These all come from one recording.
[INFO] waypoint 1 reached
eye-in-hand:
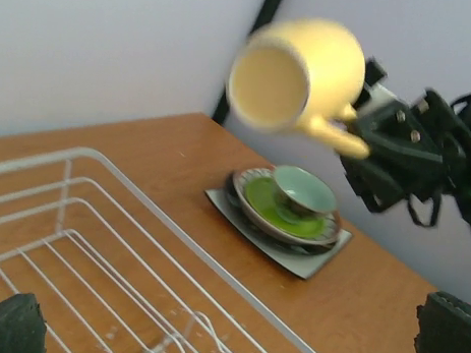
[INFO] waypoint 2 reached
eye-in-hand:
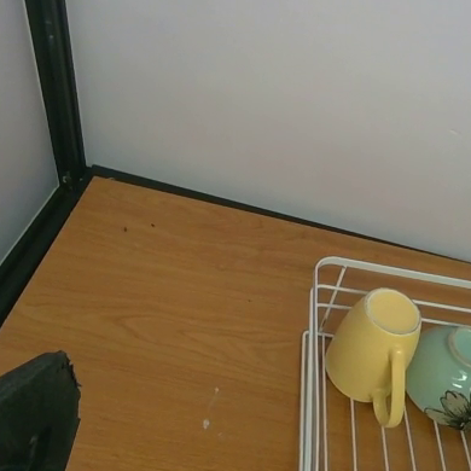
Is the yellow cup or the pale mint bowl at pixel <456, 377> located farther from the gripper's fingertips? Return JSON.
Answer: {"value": "pale mint bowl"}
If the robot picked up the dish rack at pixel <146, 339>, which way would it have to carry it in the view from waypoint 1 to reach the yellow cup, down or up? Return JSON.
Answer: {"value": "up"}
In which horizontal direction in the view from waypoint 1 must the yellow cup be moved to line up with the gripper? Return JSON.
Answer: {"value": "left"}
